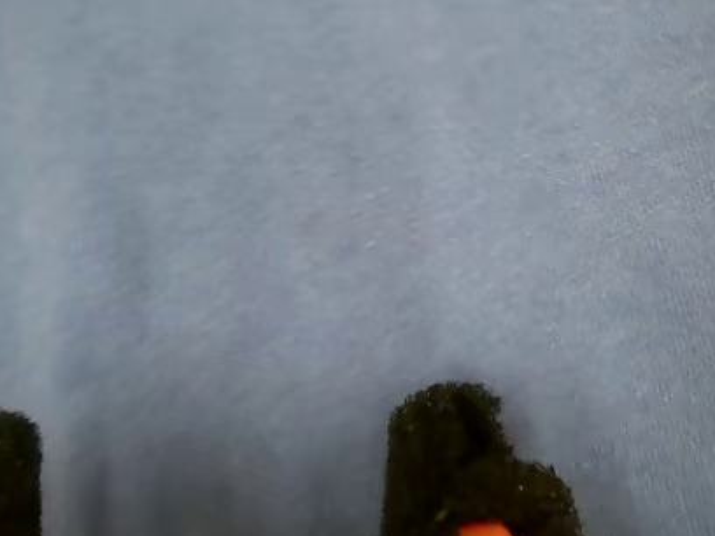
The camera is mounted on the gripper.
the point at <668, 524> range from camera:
82mm
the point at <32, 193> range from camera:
114mm
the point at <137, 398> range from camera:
102mm
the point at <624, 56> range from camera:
91mm
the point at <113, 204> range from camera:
109mm
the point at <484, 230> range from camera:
93mm
